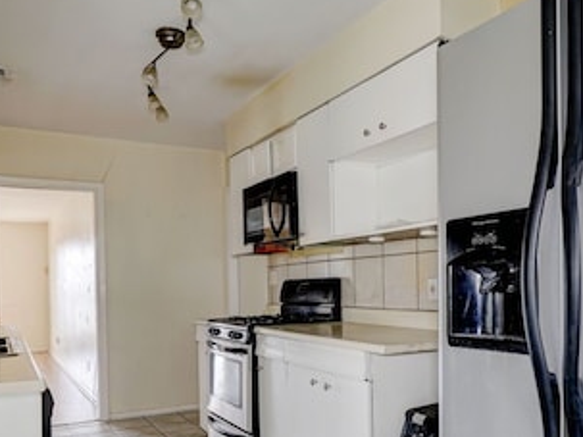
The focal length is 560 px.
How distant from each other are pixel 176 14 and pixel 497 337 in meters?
2.22

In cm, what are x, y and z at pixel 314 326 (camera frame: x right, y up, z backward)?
(14, -63, -315)

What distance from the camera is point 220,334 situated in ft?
11.3

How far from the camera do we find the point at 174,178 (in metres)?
5.04

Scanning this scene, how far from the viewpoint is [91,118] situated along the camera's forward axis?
4302 mm

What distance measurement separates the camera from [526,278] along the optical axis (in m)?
1.10

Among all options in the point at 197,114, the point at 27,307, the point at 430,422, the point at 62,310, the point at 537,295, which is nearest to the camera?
the point at 537,295

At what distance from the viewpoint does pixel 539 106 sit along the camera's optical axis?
121cm

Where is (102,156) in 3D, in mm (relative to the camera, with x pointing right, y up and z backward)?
(-1546, 478, -4807)

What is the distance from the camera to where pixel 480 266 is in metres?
1.32

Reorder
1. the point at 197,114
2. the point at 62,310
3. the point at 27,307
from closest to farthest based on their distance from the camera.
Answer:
the point at 197,114, the point at 62,310, the point at 27,307

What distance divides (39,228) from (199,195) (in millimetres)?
5715

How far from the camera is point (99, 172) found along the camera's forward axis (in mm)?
4772

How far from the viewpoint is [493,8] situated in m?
2.46

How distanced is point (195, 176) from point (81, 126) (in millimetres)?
1030

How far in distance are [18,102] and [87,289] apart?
2340 millimetres

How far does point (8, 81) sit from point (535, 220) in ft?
11.1

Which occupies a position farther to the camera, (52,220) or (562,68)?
(52,220)

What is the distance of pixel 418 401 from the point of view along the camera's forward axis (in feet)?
7.55

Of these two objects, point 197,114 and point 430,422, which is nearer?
point 430,422

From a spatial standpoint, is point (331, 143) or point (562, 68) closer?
point (562, 68)

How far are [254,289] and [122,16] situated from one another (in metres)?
2.35

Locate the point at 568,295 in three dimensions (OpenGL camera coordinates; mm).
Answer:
(554, -155, -1067)
